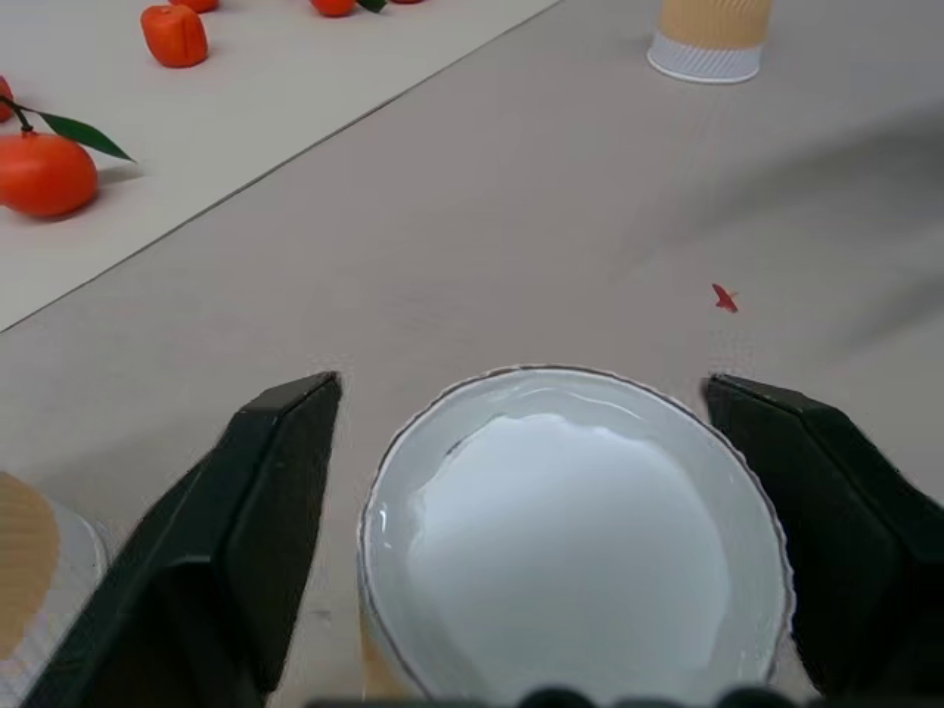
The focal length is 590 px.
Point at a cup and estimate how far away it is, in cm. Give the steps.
Location: (710, 40)
Edge pixels: (652, 42), (763, 42)
Size in pixels = 763 - 652 = 111 px
Real size ~ 6.5 cm
Depth = focal length * real size / size in pixels = 590 * 6.5 / 111 = 34.5 cm
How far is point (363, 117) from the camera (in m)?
0.340
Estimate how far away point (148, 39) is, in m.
0.381
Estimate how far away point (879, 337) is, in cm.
21.3
